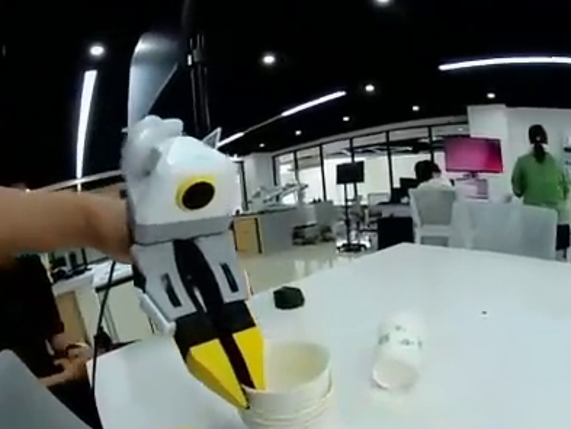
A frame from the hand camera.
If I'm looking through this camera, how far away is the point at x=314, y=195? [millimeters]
Approx. 5877 mm.

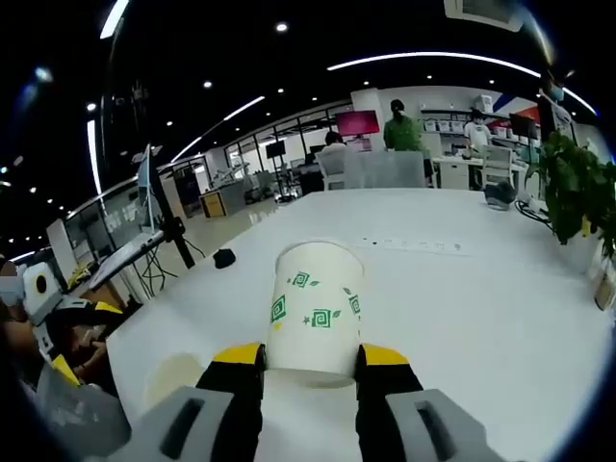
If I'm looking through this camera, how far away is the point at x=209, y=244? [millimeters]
Approx. 2941 mm.

